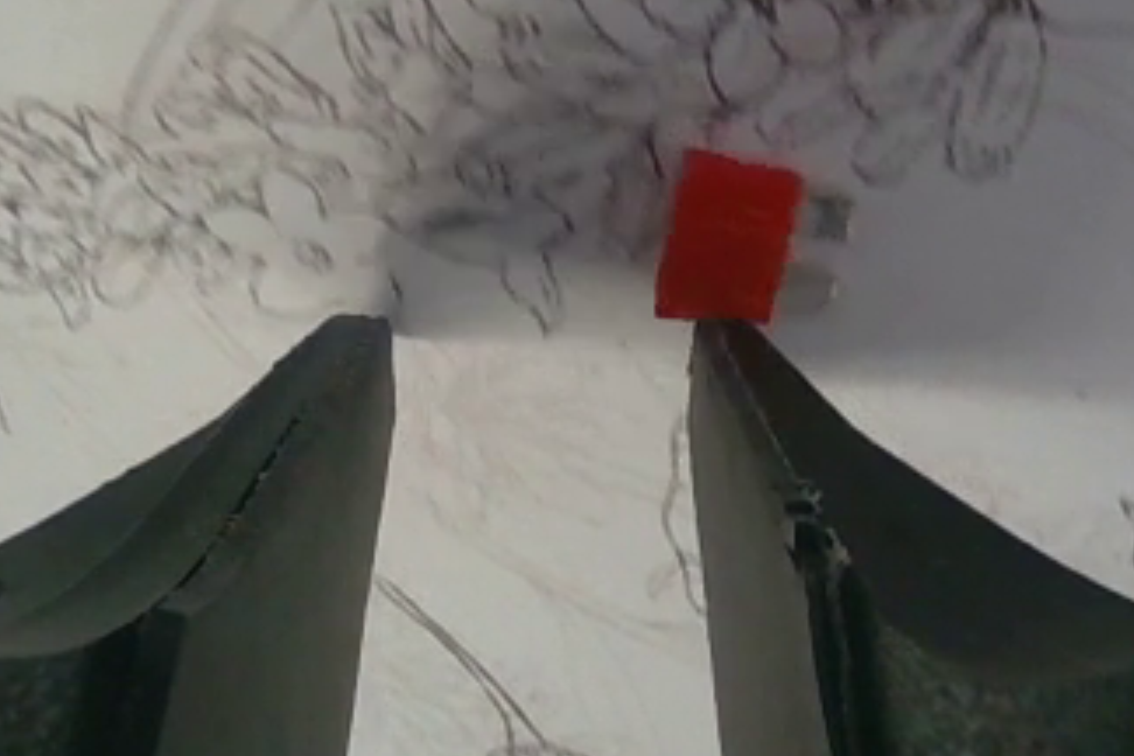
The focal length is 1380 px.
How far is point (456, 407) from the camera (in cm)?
16.1
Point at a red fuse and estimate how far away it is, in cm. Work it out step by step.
Position in the image: (733, 222)
Endpoints: (669, 230), (788, 257)
Size in pixels = √((788 − 669)² + (257 − 230)²) = 122 px
True size ≈ 1.3 cm
Distance from the camera = focal length × true size / size in pixels = 1380 × 1.3 / 122 = 14.7 cm
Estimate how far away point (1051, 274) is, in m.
0.14
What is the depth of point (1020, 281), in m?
0.14
